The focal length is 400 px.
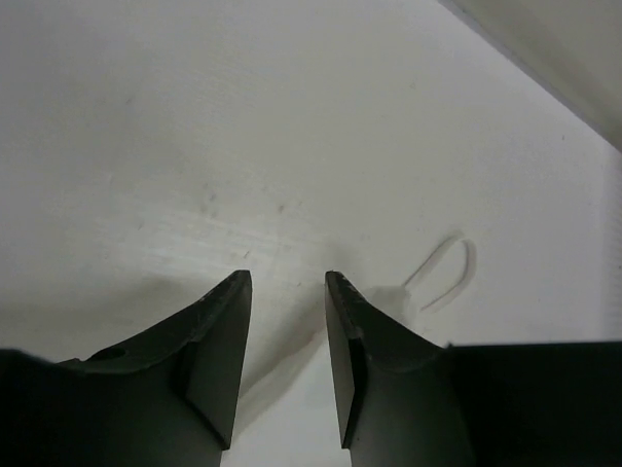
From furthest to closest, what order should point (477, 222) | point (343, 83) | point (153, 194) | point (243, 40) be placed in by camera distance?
point (477, 222)
point (343, 83)
point (243, 40)
point (153, 194)

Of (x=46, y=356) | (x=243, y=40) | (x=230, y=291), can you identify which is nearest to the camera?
(x=230, y=291)

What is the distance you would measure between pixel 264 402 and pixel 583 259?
0.375 m

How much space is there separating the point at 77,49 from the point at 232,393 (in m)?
0.159

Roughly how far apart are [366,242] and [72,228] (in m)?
0.163

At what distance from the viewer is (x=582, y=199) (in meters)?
0.426

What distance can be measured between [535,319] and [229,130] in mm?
313

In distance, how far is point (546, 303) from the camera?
0.372m

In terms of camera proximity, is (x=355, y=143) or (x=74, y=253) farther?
(x=355, y=143)

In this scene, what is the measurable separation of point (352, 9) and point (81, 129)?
0.611ft

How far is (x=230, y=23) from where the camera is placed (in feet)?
0.699

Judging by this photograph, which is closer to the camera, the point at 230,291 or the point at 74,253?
the point at 230,291

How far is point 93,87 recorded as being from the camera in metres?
0.173

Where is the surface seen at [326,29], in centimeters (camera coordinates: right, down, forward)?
(0.9, -12.7, 24.9)

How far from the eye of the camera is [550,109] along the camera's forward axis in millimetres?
400

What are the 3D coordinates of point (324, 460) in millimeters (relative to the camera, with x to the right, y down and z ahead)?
(8, 130, 227)

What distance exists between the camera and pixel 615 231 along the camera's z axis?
0.464 metres

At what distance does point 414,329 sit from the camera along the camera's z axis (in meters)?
0.274

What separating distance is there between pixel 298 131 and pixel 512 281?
0.232 meters

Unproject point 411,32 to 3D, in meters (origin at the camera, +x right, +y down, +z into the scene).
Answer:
(0.073, -0.146, 0.293)

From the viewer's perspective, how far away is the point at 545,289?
0.372 metres

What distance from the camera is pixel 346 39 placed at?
0.258m

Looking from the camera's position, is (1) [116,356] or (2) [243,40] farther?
(2) [243,40]
